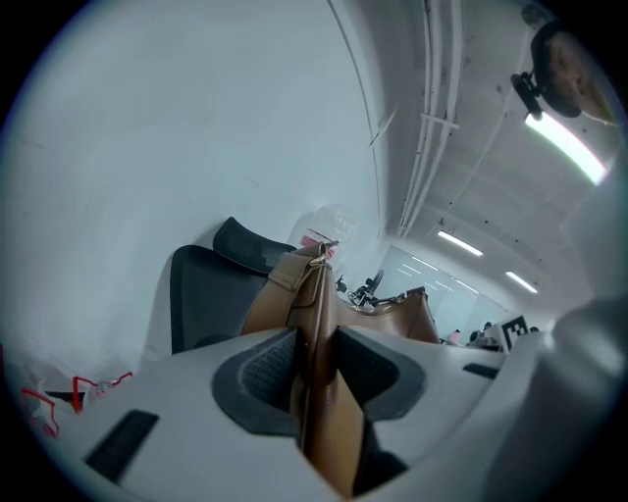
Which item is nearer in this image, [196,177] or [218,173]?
[196,177]

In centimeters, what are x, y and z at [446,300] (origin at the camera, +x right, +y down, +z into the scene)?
(386.1, 143.7, 336.2)

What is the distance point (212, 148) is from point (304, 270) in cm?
49.6

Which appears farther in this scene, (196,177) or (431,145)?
(431,145)

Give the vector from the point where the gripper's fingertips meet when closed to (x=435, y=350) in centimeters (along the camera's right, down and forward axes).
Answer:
(5.5, -0.1, -5.4)

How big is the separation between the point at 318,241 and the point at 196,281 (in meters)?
0.564

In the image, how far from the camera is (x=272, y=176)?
1.852 feet

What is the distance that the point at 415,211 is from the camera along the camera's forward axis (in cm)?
263.2

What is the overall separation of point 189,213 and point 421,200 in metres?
3.071

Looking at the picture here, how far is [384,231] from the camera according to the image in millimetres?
3832

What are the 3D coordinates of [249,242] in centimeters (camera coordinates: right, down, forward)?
(-23.9, -3.3, 51.2)

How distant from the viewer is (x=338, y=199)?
3.568 feet

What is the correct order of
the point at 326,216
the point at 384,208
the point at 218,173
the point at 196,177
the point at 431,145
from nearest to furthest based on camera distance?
the point at 196,177 → the point at 218,173 → the point at 326,216 → the point at 431,145 → the point at 384,208

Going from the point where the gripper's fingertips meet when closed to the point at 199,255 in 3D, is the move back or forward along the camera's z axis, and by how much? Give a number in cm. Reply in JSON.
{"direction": "forward", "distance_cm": 31.4}

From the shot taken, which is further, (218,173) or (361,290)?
(361,290)

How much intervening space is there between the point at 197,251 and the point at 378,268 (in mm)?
4706

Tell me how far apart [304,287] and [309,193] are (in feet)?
2.561

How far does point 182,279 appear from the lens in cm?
36.4

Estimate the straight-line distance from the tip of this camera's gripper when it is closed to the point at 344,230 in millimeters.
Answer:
721

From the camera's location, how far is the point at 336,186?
3.222ft

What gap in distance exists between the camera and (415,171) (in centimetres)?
168.6

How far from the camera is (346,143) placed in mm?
839

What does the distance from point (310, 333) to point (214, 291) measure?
1.598 ft

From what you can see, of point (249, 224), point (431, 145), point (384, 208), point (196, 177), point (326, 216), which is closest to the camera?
point (196, 177)

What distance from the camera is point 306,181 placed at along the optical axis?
73.9cm

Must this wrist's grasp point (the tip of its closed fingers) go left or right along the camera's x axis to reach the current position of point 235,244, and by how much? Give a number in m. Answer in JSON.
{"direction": "left", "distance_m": 0.270}

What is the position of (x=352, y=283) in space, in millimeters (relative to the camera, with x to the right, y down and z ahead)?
(828, 714, 3170)
